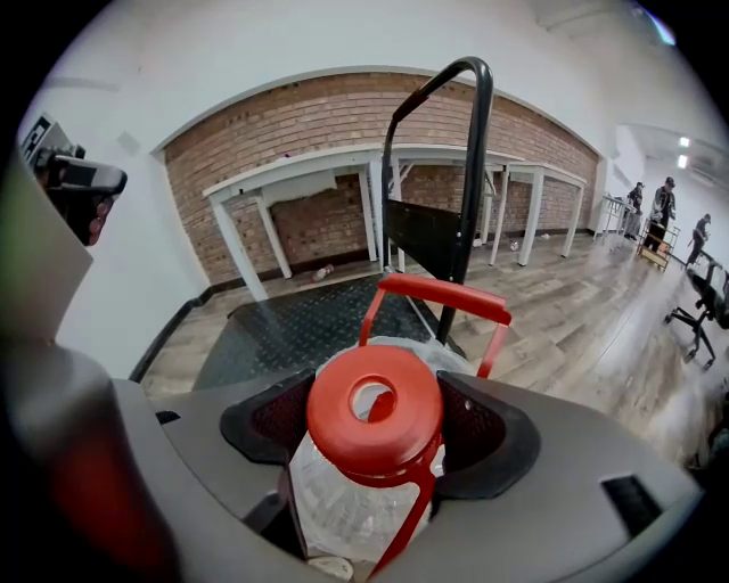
| the handle at pixel (439, 295) depth from viewpoint (millimeters) | 116 |
| the spot at (465, 150) depth (from camera) (millimeters) | 598 |
| distance from the spot at (516, 346) to the handle at pixel (439, 295) (millimeters) | 759 |
